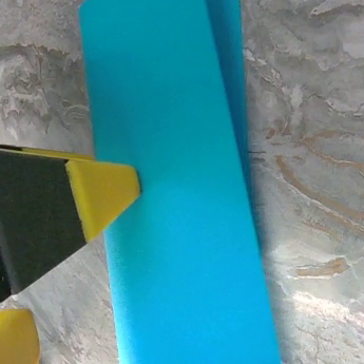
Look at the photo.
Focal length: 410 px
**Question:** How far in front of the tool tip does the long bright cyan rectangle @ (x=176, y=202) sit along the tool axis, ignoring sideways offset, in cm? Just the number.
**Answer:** 10.7

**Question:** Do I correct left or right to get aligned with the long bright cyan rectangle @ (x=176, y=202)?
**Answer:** left

